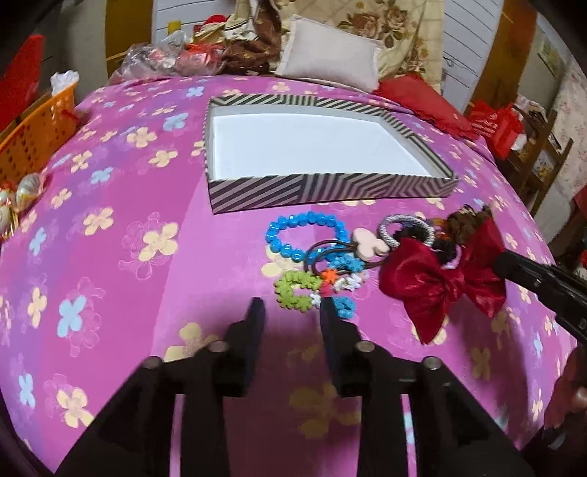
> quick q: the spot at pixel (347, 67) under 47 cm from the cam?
no
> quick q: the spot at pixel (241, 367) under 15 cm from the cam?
yes
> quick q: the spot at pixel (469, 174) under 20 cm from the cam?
no
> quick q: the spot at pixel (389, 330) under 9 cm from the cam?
no
